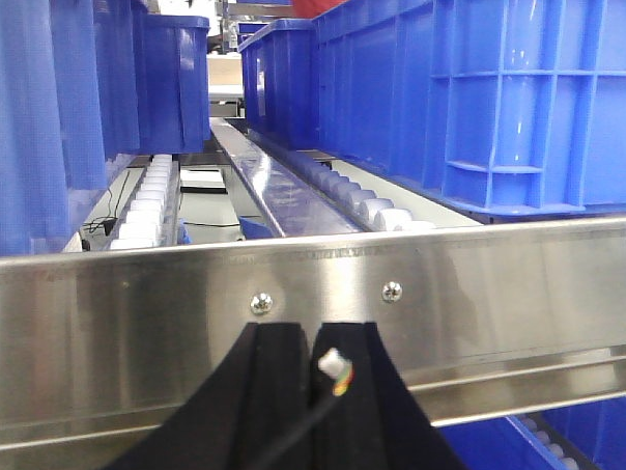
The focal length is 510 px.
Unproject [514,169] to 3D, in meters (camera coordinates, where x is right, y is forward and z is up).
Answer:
(0.118, 0.304, 0.039)

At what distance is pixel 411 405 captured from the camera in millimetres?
87

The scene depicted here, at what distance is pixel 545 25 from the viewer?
0.287 metres

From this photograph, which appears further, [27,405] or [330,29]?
[330,29]

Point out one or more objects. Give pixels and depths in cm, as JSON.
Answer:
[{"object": "big blue bin", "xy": [500, 86], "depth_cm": 29.7}, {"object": "rail", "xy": [313, 305], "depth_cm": 23.1}]

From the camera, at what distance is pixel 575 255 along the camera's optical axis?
0.266 m

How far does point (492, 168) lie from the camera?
1.008 feet

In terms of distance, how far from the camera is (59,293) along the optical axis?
0.652ft

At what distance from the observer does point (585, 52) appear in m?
0.293

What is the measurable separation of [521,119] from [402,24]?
117 millimetres

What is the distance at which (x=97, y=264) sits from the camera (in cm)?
19.9

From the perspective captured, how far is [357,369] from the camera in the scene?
0.098m

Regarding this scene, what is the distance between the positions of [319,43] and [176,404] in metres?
0.474

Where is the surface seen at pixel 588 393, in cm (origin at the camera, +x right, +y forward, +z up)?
(14.5, 28.2, -8.4)

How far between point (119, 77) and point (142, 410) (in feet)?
1.271

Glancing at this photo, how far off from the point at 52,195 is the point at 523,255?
9.12 inches

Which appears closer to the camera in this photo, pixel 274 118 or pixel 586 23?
pixel 586 23

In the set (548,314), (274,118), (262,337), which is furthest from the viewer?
(274,118)
